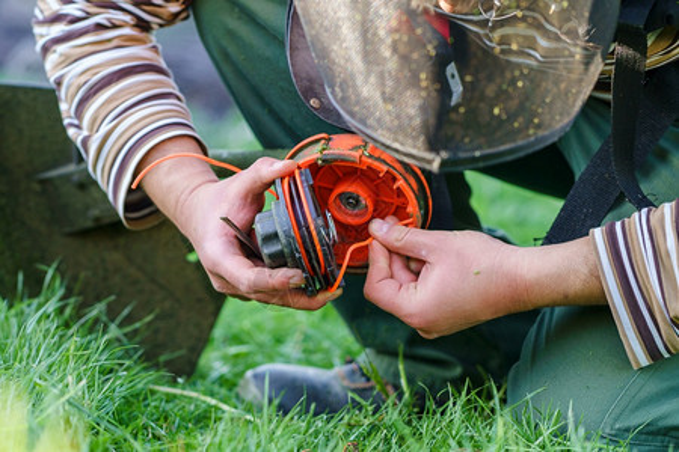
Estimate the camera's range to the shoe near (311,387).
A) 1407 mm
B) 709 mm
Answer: A
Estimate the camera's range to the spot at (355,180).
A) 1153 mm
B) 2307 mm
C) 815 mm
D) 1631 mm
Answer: A
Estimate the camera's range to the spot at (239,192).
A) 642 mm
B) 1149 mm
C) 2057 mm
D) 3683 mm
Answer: B
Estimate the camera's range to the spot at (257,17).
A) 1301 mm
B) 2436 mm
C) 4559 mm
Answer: A
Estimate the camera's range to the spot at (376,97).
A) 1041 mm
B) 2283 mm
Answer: A
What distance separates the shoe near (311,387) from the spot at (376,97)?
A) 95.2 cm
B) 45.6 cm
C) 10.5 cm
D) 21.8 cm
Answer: B
